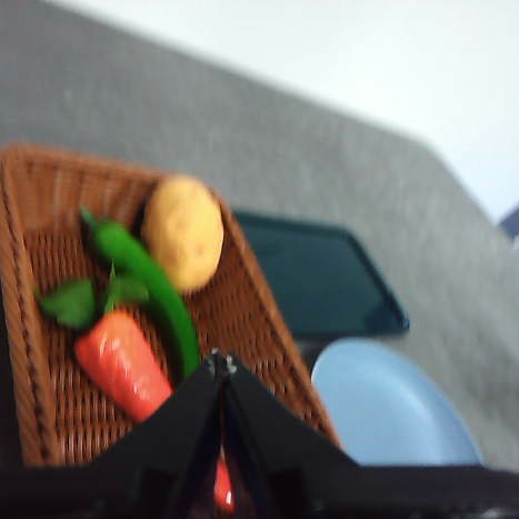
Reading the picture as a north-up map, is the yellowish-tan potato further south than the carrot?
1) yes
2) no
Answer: 2) no
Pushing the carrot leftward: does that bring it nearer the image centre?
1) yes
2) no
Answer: 2) no
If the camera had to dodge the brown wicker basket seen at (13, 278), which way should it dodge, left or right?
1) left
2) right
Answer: 2) right
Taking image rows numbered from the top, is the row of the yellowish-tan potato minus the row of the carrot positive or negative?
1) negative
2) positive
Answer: 1) negative
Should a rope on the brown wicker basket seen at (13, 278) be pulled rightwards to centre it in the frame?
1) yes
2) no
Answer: 1) yes
